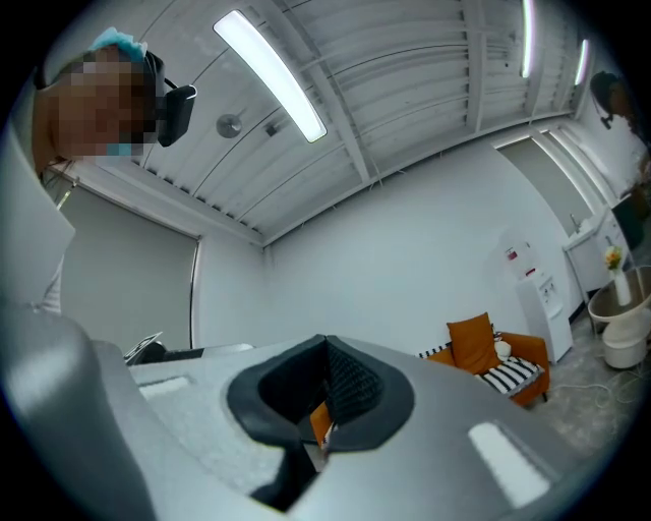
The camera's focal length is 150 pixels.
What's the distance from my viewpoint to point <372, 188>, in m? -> 2.26 m
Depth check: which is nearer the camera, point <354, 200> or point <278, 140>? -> point <278, 140>
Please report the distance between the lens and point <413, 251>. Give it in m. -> 1.71 m
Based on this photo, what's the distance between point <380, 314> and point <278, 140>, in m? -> 2.38 m
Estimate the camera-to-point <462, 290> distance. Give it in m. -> 1.32 m
